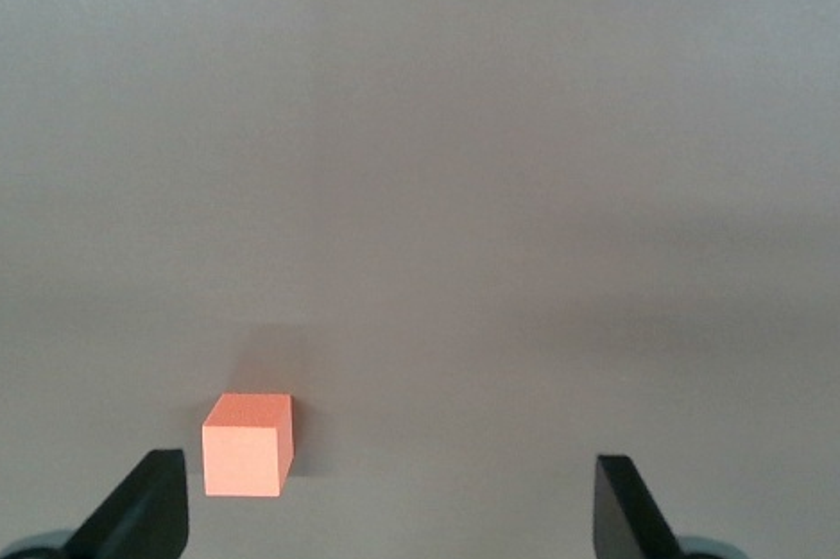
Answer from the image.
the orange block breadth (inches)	2.8
